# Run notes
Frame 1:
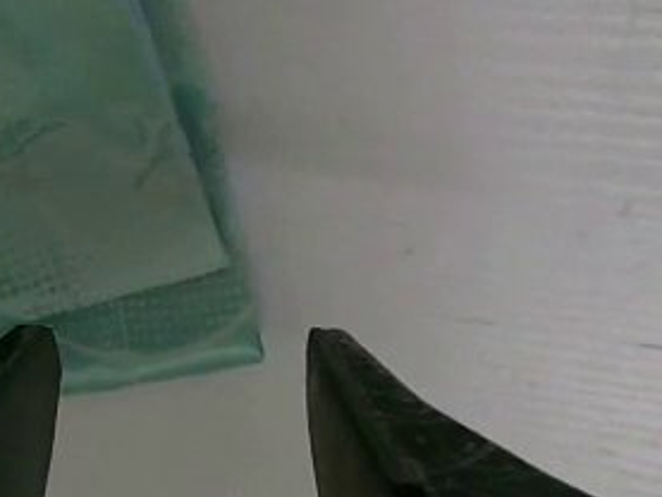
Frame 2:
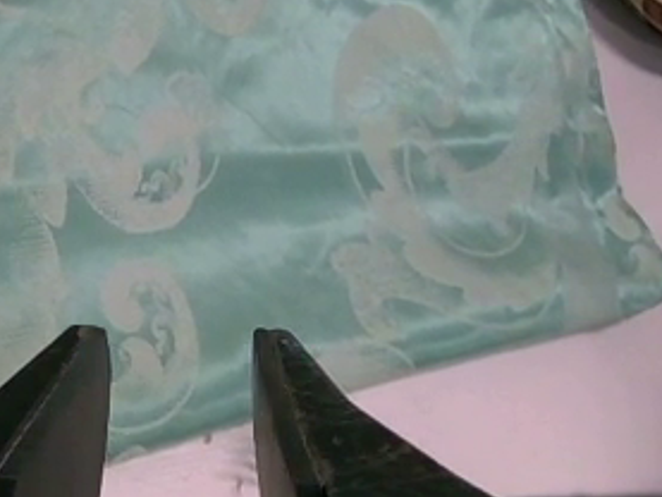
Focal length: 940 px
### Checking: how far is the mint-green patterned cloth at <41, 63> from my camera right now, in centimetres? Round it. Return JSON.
{"value_cm": 40}

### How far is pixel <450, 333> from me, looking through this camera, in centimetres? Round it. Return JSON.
{"value_cm": 50}

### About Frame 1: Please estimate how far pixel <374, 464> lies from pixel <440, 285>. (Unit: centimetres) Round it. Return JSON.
{"value_cm": 9}

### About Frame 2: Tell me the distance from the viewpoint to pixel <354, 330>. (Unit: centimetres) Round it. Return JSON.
{"value_cm": 47}

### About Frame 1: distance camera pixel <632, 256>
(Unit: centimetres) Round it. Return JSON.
{"value_cm": 17}

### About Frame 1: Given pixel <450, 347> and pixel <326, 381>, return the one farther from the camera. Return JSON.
{"value": "pixel <450, 347>"}

